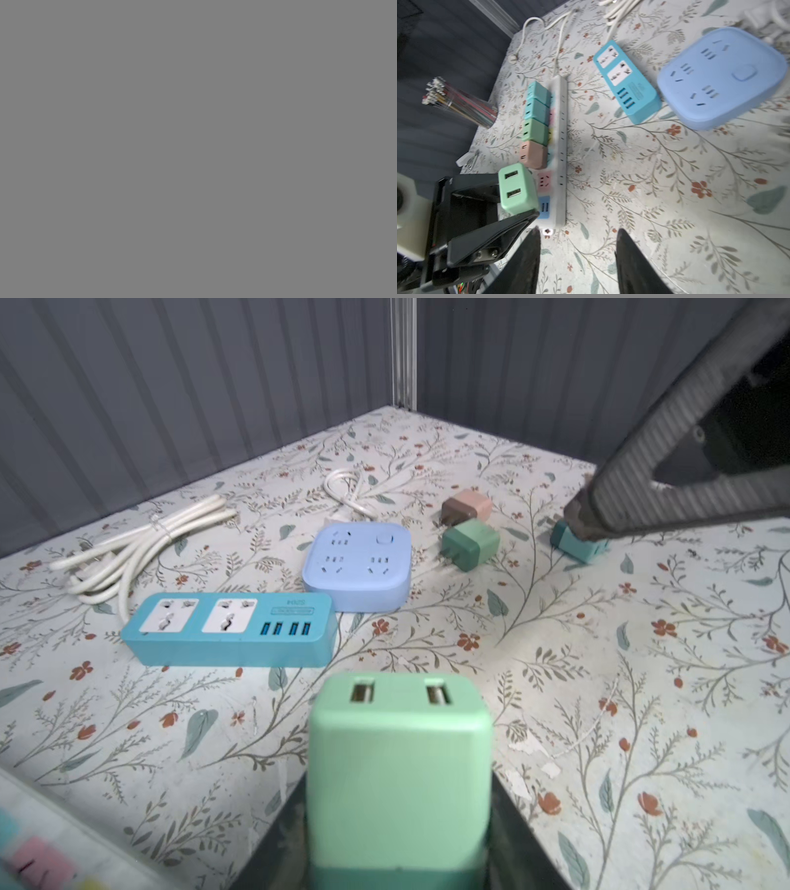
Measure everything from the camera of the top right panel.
Guess how far the blue power strip near (629, 84) is from the lens. Answer in a sentence.

It's roughly 0.258 m from the lens.

Which is nearest the camera out of the pale blue square socket box near (721, 76) and the white power strip near (561, 127)? Answer in a sentence.

The closer one is the pale blue square socket box.

Which one is more in the foreground, the flowered table near (682, 203) or the pink plug near (532, 154)? Answer in a sentence.

The flowered table sits closer.

How far do you reckon the pale blue square socket box near (721, 76) is from the blue power strip near (629, 84)? Tell me briefly.

roughly 0.108 m

